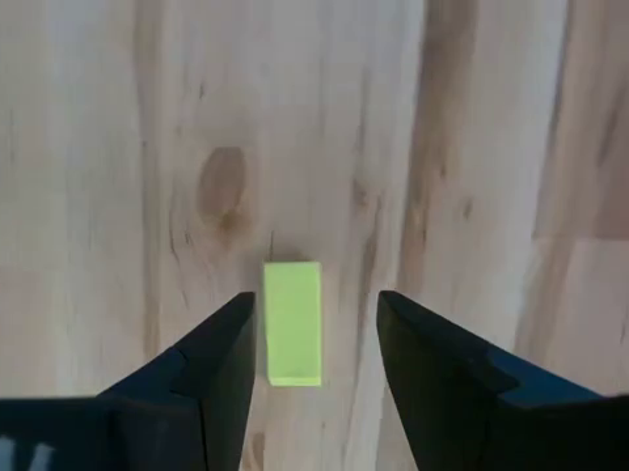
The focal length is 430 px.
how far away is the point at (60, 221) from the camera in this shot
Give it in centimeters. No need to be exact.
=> 15 cm
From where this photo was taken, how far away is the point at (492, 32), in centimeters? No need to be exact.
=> 14 cm
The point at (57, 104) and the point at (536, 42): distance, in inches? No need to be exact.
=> 6 in
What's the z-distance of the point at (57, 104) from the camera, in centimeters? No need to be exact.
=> 14 cm
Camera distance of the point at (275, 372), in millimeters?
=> 153 mm
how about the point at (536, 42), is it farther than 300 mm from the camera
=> nope
